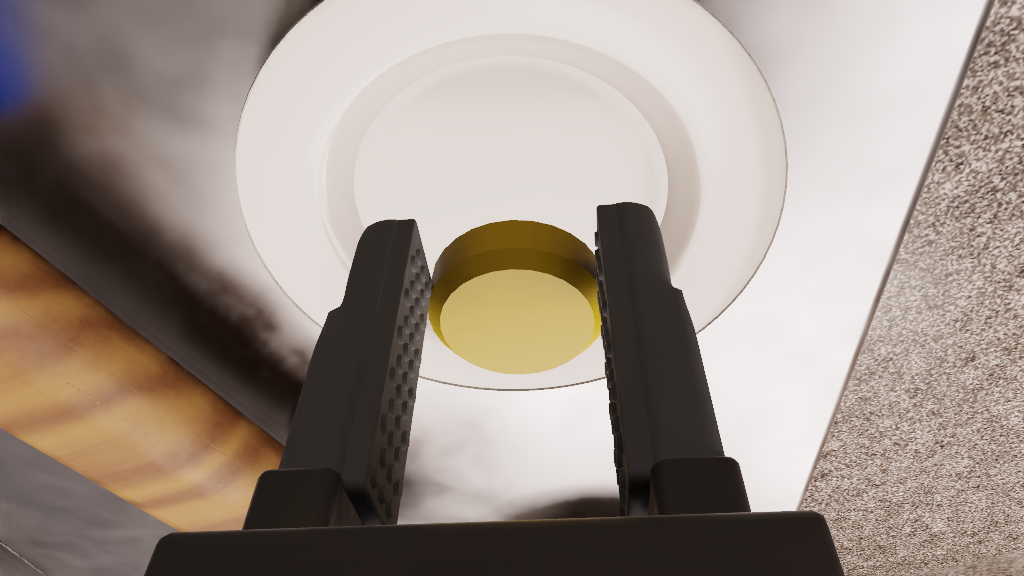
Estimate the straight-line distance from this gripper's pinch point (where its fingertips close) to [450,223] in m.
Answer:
0.26

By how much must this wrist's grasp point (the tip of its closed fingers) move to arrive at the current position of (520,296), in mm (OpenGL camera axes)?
(2, -10, 0)

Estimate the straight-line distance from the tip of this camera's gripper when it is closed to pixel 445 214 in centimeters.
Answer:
25.4

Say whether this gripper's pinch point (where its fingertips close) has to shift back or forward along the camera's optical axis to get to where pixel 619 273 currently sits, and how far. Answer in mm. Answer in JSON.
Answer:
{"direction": "back", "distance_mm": 21}

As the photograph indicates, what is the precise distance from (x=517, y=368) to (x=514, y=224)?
0.03 meters

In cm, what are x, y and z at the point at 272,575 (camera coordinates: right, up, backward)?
(-2.4, -2.9, -6.8)

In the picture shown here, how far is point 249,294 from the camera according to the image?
1.418ft

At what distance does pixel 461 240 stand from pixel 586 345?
33 mm

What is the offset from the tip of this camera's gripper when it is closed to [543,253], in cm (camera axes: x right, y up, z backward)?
(0.6, -0.2, 0.4)

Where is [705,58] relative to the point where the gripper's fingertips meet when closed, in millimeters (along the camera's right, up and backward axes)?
(84, 91, -166)

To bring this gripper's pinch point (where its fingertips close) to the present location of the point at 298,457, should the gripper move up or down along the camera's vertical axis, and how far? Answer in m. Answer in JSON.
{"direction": "down", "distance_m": 0.030}

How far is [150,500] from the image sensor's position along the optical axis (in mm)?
435

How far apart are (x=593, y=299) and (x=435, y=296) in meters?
0.03

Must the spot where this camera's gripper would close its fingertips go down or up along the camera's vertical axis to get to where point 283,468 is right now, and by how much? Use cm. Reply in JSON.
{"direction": "down", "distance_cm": 3.2}

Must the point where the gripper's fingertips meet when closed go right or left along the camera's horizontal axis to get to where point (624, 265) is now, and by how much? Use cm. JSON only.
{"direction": "right", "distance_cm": 1.8}

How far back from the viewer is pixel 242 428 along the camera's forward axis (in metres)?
0.44

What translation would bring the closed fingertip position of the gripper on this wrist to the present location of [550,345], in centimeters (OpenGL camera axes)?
(0.8, -2.0, -0.9)

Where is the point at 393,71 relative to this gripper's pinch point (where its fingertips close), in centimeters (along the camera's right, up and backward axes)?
(-5.3, 8.9, -17.7)

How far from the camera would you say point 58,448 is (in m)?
0.39

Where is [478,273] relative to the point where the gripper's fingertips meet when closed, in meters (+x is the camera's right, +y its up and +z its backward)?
(-0.006, -0.006, 0.004)
